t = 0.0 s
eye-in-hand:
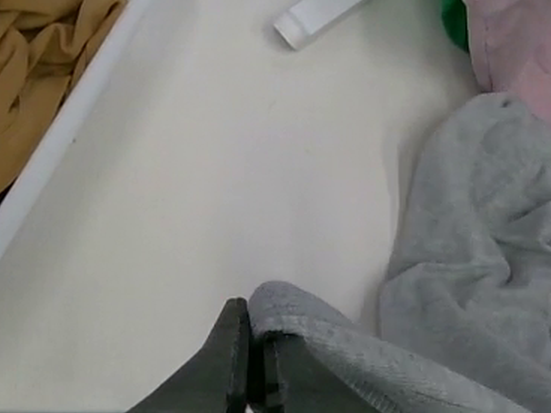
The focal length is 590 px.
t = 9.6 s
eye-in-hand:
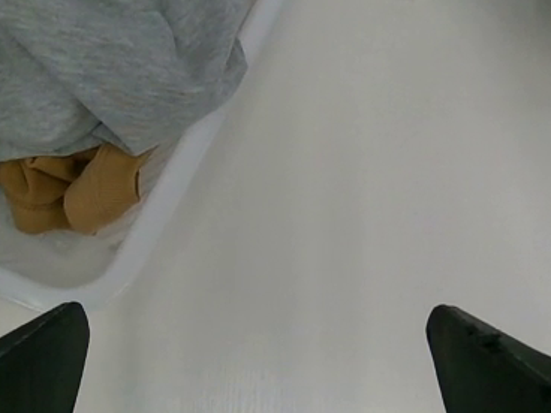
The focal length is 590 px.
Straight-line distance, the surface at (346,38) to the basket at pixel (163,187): twenty-five centimetres.
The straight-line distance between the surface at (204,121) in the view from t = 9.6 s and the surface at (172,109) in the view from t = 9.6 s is three centimetres.
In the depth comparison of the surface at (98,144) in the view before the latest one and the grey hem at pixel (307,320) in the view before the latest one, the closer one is the grey hem at pixel (307,320) in the view before the latest one.
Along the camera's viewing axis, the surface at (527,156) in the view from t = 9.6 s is fifty centimetres out.
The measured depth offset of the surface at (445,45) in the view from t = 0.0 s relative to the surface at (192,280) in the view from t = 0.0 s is fifteen centimetres.
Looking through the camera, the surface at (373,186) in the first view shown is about forty-nine centimetres away.
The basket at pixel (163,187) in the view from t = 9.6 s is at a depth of twenty-nine centimetres.
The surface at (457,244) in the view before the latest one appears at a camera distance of forty-six centimetres.
